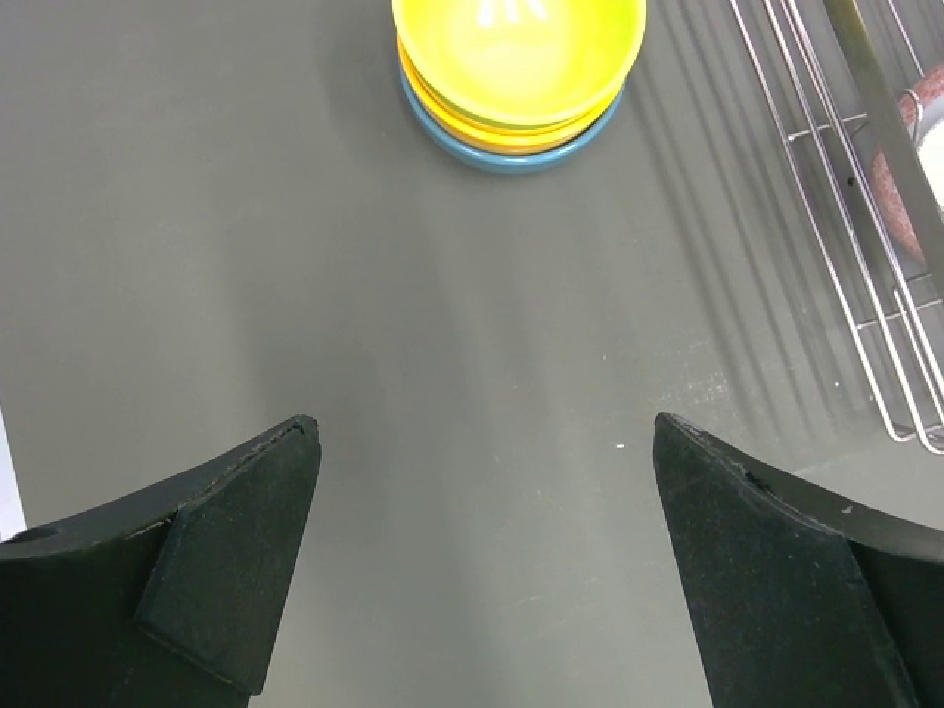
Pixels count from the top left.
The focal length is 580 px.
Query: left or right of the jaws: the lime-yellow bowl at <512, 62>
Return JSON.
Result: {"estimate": "right"}
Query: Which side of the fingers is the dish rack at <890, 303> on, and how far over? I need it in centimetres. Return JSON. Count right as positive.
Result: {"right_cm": 23.3}
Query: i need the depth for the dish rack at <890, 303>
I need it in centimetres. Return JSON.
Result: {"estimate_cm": 32.6}
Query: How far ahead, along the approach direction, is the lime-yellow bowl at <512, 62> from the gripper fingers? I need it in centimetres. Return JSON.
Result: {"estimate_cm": 20.3}
